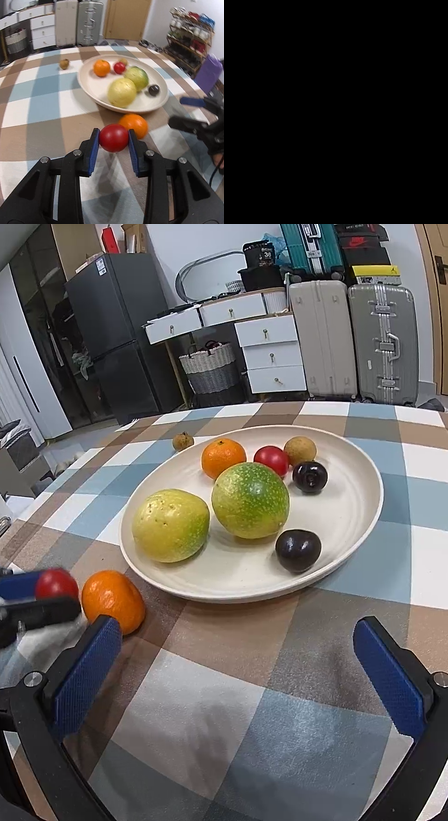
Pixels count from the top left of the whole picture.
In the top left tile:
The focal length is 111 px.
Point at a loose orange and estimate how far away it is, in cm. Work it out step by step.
Position in the image: (133, 124)
Opposite edges: (123, 115), (147, 133)
Size in the image = sqrt((147 - 123)**2 + (133 - 115)**2) = 30 px
Actual size ~ 4.0 cm
Depth = focal length * actual size / size in the image = 111 * 4.0 / 30 = 14.8 cm
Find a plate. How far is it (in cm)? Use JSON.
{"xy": [159, 105], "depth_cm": 18.0}
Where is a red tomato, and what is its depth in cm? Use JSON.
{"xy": [113, 137], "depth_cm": 10.4}
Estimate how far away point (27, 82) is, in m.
0.208
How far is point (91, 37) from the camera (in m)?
1.364
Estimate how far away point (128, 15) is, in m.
1.645
